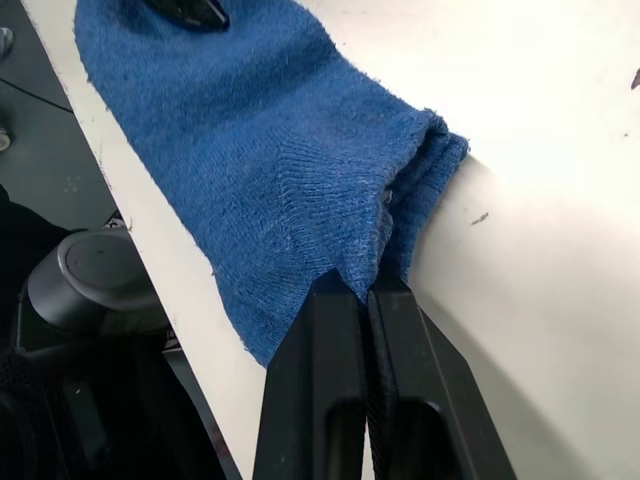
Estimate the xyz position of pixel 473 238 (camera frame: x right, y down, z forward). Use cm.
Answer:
(4.4, 0.0, 11.3)

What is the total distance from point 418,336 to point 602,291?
0.066 m

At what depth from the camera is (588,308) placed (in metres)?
0.101

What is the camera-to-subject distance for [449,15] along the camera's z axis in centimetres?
13.7

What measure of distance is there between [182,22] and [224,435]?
0.519 feet

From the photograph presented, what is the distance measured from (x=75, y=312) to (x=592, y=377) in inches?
12.35

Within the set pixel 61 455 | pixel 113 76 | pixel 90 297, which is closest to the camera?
pixel 113 76

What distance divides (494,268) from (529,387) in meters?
0.032

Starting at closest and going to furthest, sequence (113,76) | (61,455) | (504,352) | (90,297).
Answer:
1. (504,352)
2. (113,76)
3. (61,455)
4. (90,297)

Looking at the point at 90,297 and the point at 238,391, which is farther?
the point at 90,297

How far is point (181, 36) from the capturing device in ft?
0.513

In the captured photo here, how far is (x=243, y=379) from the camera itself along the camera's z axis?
0.129m

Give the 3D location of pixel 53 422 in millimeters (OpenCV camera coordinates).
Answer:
(-148, 102, 213)

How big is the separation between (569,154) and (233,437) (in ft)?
0.441

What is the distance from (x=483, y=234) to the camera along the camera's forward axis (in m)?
0.113

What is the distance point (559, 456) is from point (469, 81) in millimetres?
110

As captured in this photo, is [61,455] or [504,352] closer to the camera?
[504,352]

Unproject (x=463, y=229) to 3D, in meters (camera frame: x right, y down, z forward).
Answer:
(0.042, -0.003, 0.115)

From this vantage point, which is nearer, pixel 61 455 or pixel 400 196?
pixel 400 196

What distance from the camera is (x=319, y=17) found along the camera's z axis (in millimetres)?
161

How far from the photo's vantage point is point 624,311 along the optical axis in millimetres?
98

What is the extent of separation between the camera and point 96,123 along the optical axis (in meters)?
0.181

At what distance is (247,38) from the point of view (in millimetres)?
146
